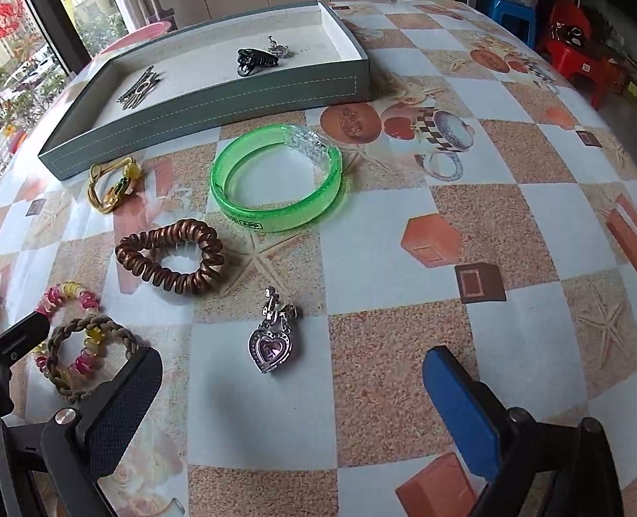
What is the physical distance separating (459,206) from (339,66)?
0.392 ft

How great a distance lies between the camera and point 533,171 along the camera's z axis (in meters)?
0.165

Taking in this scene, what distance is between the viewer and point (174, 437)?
4.28 inches

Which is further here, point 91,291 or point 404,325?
point 91,291

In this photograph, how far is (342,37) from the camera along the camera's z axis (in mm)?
234

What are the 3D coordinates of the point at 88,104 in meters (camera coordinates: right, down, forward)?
(-0.257, -0.179, 0.248)

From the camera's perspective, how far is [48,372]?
11.4cm

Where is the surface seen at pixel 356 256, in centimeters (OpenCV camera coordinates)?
(1.8, -0.1, 14.6)

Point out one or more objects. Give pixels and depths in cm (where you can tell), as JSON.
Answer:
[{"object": "braided bracelet", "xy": [91, 356]}, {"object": "brown spiral hair tie", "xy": [171, 258]}, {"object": "tray", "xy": [209, 112], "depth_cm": 19.4}, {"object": "green bangle", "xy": [277, 180]}, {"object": "purple heart pendant", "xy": [271, 346], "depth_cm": 12.4}, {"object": "table", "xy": [527, 200], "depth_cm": 15.5}]

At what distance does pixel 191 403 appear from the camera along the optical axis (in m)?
0.117

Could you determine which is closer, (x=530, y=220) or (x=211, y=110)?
(x=530, y=220)

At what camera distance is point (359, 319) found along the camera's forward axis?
131 mm

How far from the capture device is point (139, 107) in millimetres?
241

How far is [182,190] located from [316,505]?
18.6 centimetres

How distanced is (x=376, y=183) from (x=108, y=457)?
0.172 metres

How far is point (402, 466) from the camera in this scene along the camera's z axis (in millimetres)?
99

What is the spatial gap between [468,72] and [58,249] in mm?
378

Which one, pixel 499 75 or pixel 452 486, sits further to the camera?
pixel 499 75
